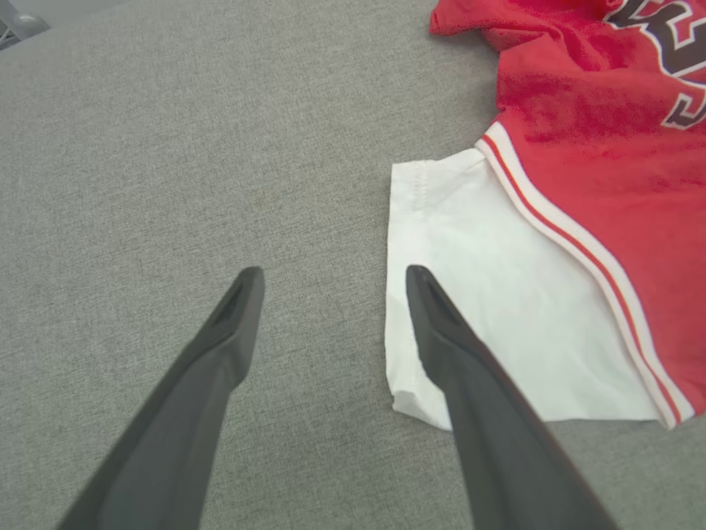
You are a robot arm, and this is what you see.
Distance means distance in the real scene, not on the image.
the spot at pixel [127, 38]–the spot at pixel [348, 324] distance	27 centimeters
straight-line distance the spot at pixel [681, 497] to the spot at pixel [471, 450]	18 centimeters
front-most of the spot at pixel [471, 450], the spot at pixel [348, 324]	the spot at pixel [471, 450]
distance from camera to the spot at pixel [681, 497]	17 centimeters
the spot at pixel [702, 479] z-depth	17 centimeters
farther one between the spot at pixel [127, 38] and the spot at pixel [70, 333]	the spot at pixel [127, 38]
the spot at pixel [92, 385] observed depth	17 centimeters
